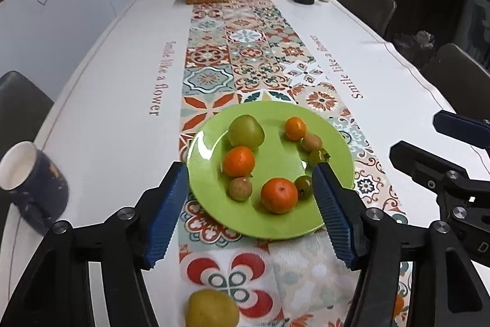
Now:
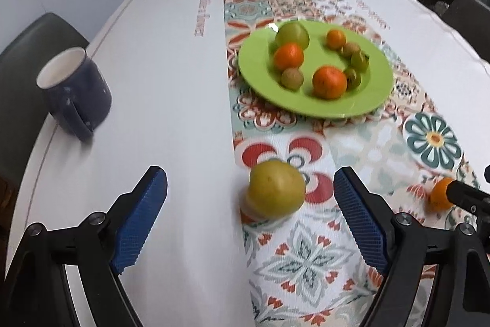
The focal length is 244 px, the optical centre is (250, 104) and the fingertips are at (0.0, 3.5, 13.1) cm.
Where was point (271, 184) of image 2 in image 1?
[205, 318]
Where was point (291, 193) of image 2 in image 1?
[224, 323]
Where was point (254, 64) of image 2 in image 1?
[203, 165]
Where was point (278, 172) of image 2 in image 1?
[211, 310]
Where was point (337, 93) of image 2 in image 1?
[286, 211]
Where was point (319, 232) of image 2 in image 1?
out of view
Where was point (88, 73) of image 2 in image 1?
[41, 176]
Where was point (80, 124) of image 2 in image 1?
[41, 227]
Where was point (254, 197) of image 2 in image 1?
[191, 322]
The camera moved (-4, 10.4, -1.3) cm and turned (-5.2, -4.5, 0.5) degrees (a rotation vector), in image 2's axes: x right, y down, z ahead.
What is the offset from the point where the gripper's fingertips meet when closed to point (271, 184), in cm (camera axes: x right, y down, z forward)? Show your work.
In image 1: (205, 318)
Lens distortion: too large to triangulate
Estimated depth ≈ 17.3 cm
Right of the camera ≈ 1.6 cm
Down from the camera ≈ 5.9 cm
From the fingertips = (right, down, depth) − fingertips = (1.6, 5.9, 17.3) − (0.0, 3.5, 13.1) = (1.6, 2.4, 4.2) cm
If I closed now, would that point be between the fingertips? no
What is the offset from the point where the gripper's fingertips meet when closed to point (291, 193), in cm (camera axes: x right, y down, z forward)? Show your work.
In image 1: (224, 323)
Lens distortion: too large to triangulate
Estimated depth ≈ 17.4 cm
Right of the camera ≈ 3.1 cm
Down from the camera ≈ 6.7 cm
From the fingertips = (right, down, depth) − fingertips = (3.1, 6.7, 17.4) − (0.0, 3.5, 13.1) = (3.1, 3.2, 4.3) cm
If I closed now, would that point be between the fingertips? no
